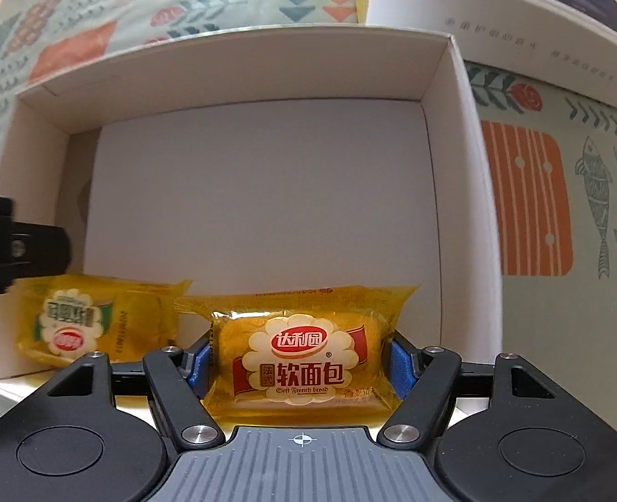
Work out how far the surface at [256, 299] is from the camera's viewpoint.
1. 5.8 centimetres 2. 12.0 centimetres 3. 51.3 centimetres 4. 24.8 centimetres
2.
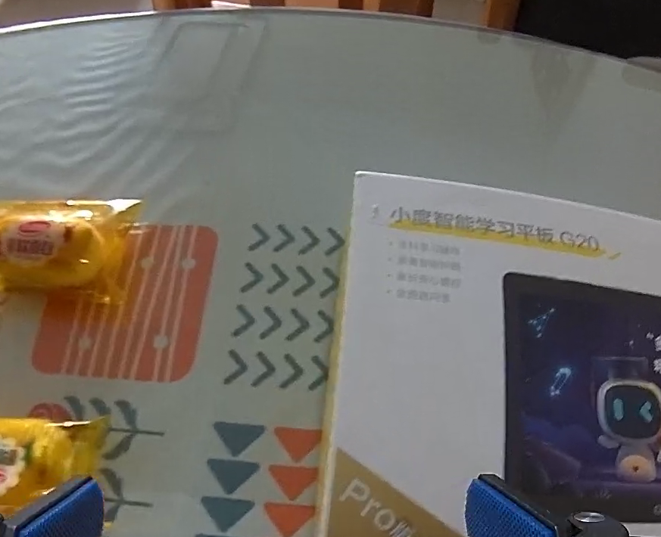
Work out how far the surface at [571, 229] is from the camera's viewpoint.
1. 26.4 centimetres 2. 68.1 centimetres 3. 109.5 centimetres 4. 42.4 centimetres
1.
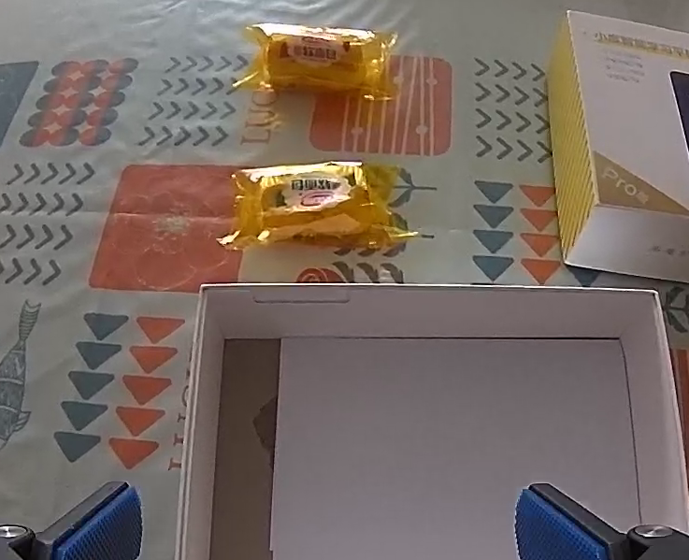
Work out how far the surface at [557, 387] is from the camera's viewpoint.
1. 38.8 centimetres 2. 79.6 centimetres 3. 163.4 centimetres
1.
